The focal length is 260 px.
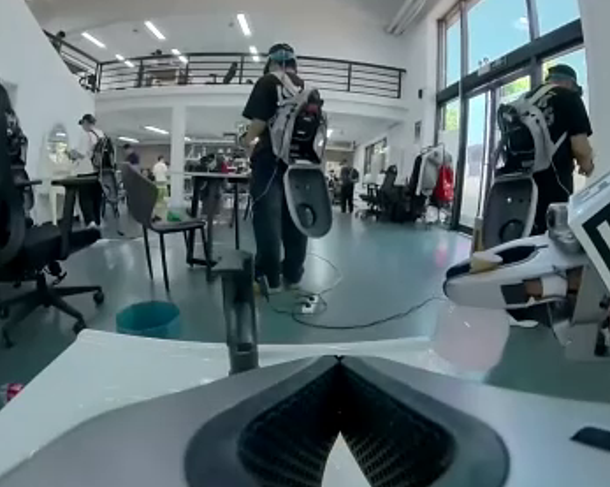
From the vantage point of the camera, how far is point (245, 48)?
212.89 inches

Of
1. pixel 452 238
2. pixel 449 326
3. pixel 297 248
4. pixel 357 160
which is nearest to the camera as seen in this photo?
pixel 449 326

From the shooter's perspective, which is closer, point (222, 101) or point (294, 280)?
point (294, 280)

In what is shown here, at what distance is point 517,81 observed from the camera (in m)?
2.43

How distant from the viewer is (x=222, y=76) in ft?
17.93

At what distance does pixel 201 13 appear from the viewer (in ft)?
16.26

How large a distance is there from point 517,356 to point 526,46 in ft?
11.63

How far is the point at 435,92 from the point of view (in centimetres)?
430.7

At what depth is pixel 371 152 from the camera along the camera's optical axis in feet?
18.81

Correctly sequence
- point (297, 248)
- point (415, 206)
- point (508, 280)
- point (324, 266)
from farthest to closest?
point (415, 206) → point (324, 266) → point (297, 248) → point (508, 280)

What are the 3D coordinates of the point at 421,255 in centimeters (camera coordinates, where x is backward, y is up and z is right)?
(-266.6, -14.4, 123.7)

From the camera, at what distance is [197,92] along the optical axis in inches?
196.21

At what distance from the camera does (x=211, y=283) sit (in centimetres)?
184.2

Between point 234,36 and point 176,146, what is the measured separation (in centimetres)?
302.0

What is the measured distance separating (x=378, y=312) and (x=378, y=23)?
243.50 inches

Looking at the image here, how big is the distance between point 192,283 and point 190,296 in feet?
0.68

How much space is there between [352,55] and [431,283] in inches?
209.59

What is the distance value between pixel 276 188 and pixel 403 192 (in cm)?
392.8

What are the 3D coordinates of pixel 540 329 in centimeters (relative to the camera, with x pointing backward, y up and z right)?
(-115.4, -53.4, 134.1)

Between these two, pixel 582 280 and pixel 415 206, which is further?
pixel 415 206

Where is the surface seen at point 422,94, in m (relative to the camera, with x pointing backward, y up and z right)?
(-4.383, 2.941, 2.248)

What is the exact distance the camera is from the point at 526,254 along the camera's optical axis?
0.21 meters

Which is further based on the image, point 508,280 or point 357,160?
point 357,160
